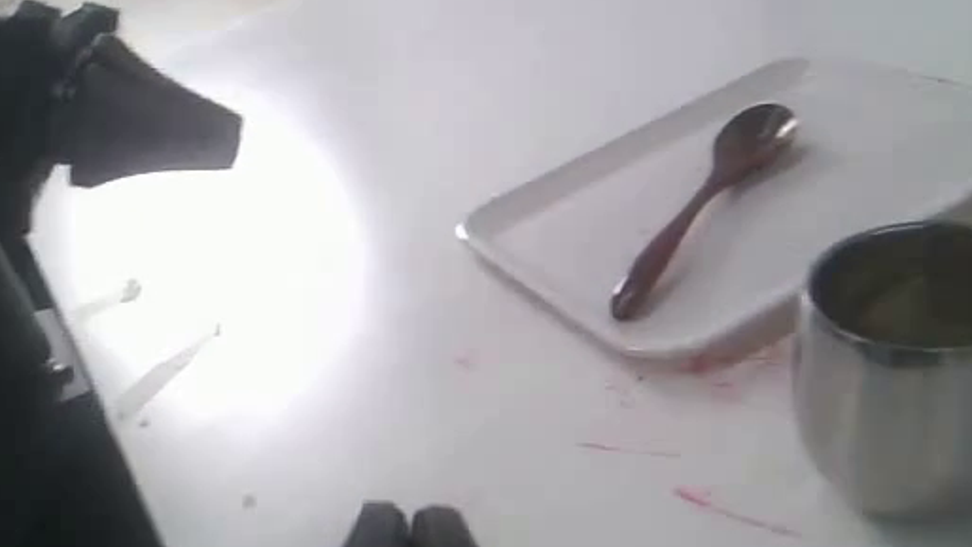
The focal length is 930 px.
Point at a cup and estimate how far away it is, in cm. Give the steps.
Location: (906, 311)
Endpoints: (903, 226), (903, 517)
Size in pixels = 517 - 226 = 291 px
Actual size ≈ 9.2 cm
Distance from the camera = focal length · actual size / size in pixels = 930 · 9.2 / 291 = 29.4 cm
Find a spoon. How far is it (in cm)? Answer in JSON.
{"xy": [759, 135], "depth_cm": 51.3}
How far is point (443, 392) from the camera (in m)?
0.43
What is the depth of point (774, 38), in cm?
65.4
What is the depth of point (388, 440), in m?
0.41
